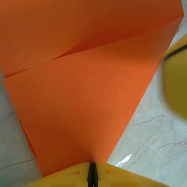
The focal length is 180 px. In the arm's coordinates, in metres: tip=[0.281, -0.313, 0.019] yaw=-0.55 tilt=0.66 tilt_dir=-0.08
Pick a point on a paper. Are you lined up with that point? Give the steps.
Paper: pixel (80, 98)
Going straight down, the gripper lands at: (90, 169)
Error right in the picture ≈ -0.007 m
Error up in the picture ≈ 0.039 m
Picture right, in the arm's axes = (cos(yaw), sin(yaw)) = (cos(-0.55), sin(-0.55)) = (0.853, -0.523)
Picture up, in the arm's axes = (-sin(yaw), cos(yaw)) = (0.523, 0.853)
Move = error right × picture right + error up × picture up = -0.007 × (0.853, -0.523) + 0.039 × (0.523, 0.853) = (0.014, 0.037) m
Goal = tip + move = (0.281, -0.313) + (0.014, 0.037) = (0.295, -0.276) m
Length of the move = √(0.014² + 0.037²) = 0.040 m
Lined up (within 0.02 m)? 0.040 ≥ 0.02, so no
